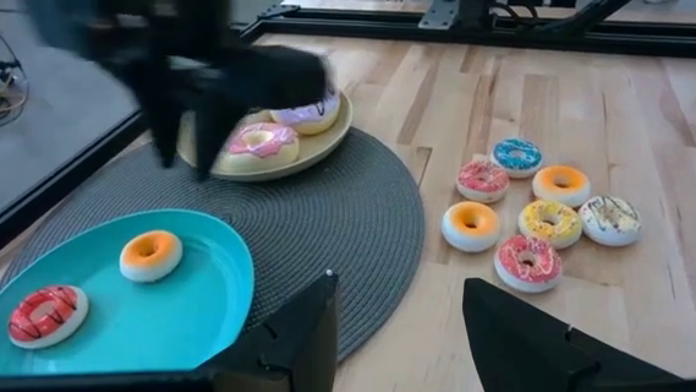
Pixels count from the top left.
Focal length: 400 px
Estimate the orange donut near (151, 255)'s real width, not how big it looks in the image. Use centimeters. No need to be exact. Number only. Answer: 5
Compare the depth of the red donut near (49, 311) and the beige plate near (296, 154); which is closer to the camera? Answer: red donut
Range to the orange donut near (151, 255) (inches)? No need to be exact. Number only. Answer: 13
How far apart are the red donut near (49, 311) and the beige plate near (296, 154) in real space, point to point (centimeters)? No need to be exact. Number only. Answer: 24
